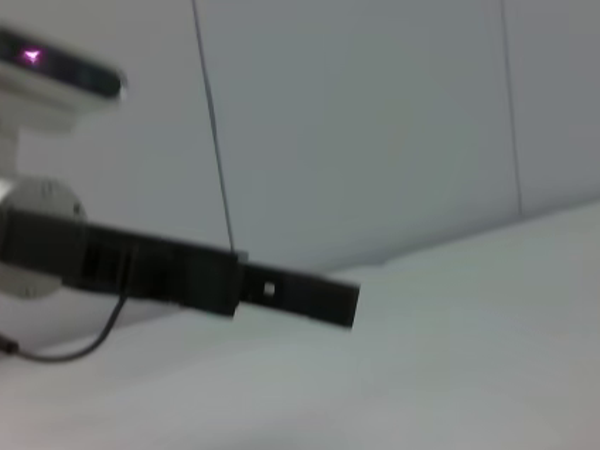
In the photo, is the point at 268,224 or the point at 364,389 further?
the point at 268,224

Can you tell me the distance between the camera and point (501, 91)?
1.04 metres

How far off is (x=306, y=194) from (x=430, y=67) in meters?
0.22

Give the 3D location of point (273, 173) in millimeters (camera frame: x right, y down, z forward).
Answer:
(-29, -56, 931)

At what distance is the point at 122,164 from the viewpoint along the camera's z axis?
34.04 inches

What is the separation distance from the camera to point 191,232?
0.90 metres

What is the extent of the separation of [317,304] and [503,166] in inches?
26.49

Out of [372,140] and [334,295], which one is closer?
[334,295]

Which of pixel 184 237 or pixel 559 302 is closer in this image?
pixel 559 302

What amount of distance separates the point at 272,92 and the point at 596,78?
1.485 ft

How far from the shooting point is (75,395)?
2.232ft

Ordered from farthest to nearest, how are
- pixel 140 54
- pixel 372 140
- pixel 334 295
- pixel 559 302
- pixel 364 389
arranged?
pixel 372 140
pixel 140 54
pixel 559 302
pixel 364 389
pixel 334 295

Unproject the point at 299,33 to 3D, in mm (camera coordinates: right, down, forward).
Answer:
(-1, -209, 925)

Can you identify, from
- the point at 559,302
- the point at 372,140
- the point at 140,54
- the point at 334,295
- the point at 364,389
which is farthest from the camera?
the point at 372,140

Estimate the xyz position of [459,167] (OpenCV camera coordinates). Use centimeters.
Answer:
(19.2, -6.9, 103.1)

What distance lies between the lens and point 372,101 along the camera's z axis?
3.188 feet

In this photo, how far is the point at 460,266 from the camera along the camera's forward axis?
2.885ft

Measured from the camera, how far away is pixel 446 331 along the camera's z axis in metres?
0.70

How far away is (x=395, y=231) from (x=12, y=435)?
20.30 inches

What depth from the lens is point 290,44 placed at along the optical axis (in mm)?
923

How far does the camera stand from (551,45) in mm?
1067

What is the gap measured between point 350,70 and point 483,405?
501 millimetres

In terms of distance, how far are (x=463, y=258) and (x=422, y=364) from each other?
29.7cm
